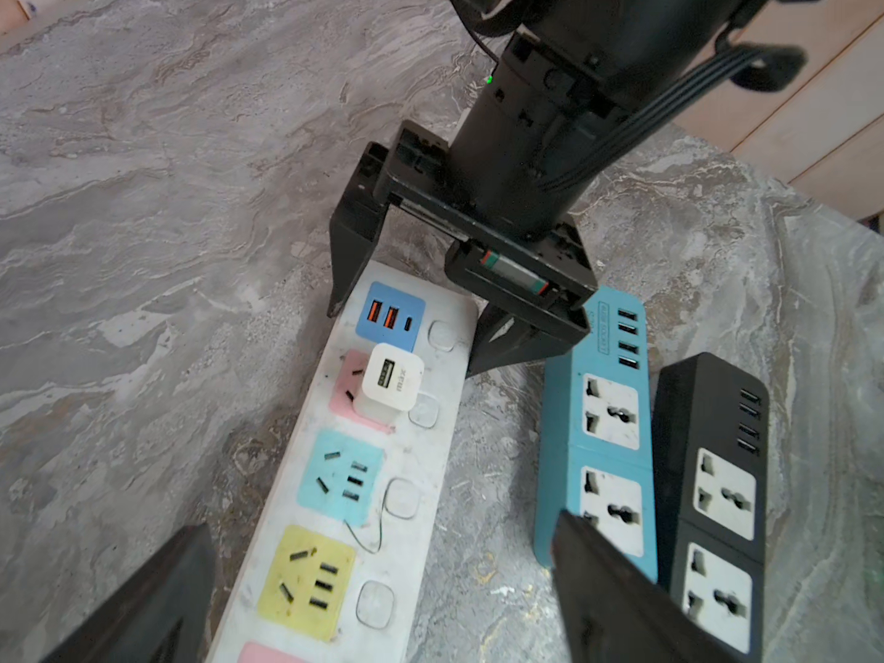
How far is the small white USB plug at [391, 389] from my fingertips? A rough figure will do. 10cm.
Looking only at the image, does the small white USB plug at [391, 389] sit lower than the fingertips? No.
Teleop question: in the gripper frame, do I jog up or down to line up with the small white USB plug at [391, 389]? Down.
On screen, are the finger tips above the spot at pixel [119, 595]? Yes.
